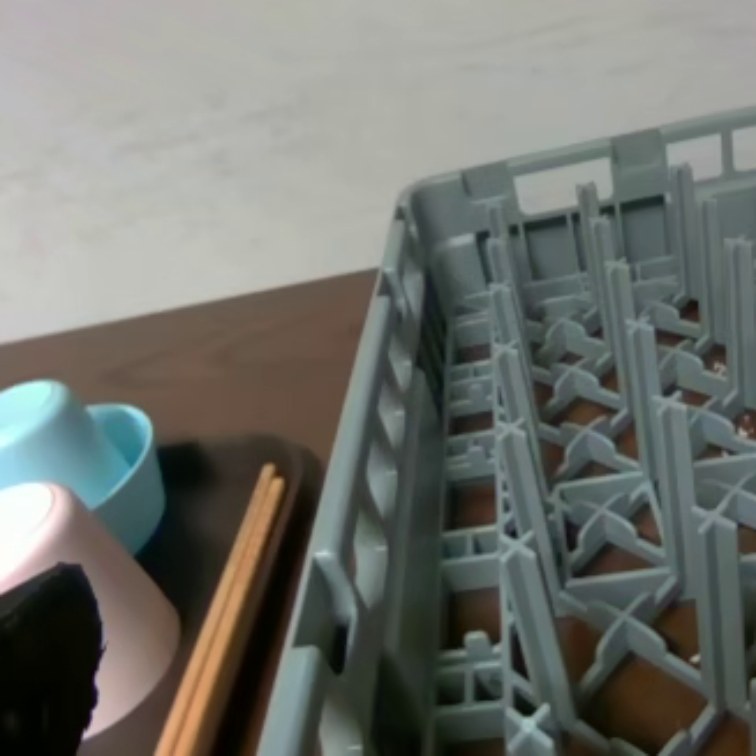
Horizontal alignment with the large grey plastic dishwasher rack @ (731, 373) requires moving which way, left or right? Tell me briefly.

Right for the large grey plastic dishwasher rack @ (731, 373).

Tell me the sideways offset of the bowl @ (130, 507) relative to the end effector. Tell me briefly.

About 153 mm to the left.

Forward gap along the gripper's axis between gripper tips and the large grey plastic dishwasher rack @ (731, 373)? Tell me briefly.

268 mm in the pointing direction.

